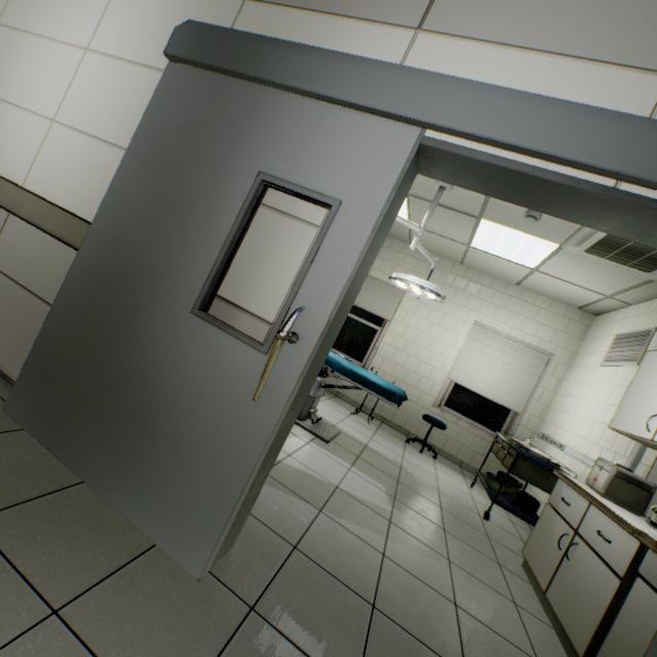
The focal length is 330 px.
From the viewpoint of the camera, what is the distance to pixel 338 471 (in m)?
3.14

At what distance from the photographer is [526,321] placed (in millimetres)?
5730

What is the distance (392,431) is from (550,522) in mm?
3078

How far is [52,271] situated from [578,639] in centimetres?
389

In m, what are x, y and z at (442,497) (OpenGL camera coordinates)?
(1.33, -1.97, -3.83)

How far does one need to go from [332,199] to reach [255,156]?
47cm

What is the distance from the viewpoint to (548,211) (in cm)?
143

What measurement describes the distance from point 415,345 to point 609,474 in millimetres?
3697

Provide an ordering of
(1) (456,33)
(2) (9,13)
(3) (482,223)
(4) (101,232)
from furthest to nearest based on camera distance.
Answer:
(3) (482,223), (2) (9,13), (4) (101,232), (1) (456,33)

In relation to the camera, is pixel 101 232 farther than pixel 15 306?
No

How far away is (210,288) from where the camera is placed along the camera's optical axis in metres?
1.55

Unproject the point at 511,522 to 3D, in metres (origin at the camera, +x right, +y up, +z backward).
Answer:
(2.32, -2.45, -4.15)

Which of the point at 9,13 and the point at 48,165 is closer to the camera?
the point at 48,165

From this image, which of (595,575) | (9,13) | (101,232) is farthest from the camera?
(9,13)

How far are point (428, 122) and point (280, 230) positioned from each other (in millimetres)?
763

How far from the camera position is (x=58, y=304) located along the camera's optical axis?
179 cm

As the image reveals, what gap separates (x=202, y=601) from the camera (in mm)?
1330

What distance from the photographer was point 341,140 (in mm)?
1450

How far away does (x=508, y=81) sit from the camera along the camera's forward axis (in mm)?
1363

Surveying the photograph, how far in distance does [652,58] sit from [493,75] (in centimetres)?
54

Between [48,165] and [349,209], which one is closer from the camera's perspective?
[349,209]

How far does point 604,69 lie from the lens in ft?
4.17

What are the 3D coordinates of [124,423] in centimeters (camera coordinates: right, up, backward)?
(-98, -46, -159)
